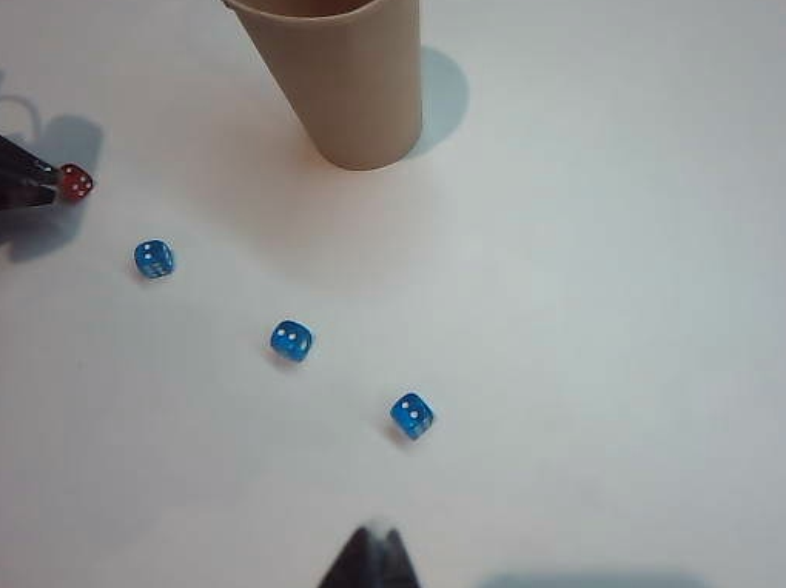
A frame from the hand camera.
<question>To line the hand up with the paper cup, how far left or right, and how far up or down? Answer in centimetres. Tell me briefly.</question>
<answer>It needs 3.3 centimeters to the left and 1.8 centimeters up.</answer>
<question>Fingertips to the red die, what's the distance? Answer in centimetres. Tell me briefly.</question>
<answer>Something like 27.8 centimeters.</answer>
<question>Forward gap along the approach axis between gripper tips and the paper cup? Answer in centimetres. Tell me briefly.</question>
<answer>The paper cup is 18.2 centimeters ahead.</answer>
